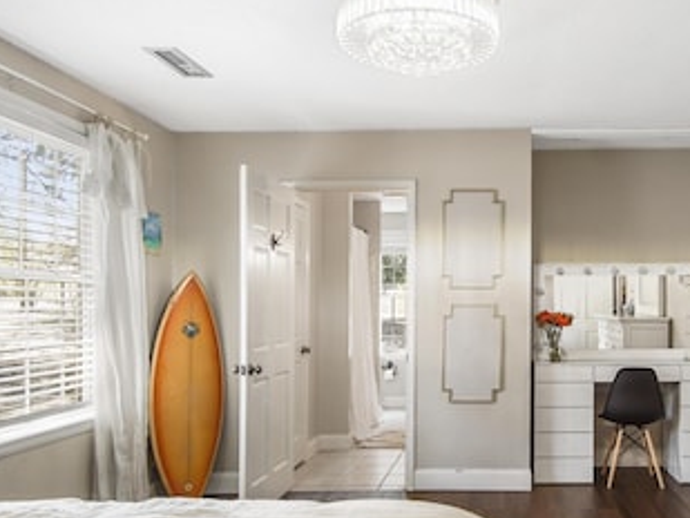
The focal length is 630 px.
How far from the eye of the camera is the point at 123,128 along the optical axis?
13.9 feet

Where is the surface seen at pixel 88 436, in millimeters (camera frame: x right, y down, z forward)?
(-1374, 1002, 3863)

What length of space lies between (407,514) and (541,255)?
11.8 ft

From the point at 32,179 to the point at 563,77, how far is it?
110 inches

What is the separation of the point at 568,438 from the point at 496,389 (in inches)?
24.8

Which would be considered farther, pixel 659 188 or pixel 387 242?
pixel 387 242

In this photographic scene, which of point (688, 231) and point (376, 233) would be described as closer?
point (688, 231)

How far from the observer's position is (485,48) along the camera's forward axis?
1.99 metres

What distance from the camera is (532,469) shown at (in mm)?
4200

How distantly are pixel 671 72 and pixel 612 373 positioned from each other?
2092mm

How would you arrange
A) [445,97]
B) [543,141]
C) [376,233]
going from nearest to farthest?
[445,97]
[543,141]
[376,233]

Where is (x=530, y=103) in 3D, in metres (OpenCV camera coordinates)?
(1.13, -0.94, 3.74)

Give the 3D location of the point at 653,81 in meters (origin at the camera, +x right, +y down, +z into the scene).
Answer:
(1.67, -0.98, 3.21)

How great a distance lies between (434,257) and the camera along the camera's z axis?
444cm

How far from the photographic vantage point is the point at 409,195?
14.7 ft

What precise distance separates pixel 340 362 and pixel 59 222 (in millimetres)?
2713

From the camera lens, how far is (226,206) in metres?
4.76

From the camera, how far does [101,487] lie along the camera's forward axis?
381 cm

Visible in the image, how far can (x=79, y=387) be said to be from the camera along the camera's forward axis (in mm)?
3975

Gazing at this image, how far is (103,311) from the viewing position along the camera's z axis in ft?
12.8

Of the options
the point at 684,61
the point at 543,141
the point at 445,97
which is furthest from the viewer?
the point at 543,141

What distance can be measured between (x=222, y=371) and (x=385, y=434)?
230 centimetres

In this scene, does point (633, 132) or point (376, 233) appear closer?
point (633, 132)
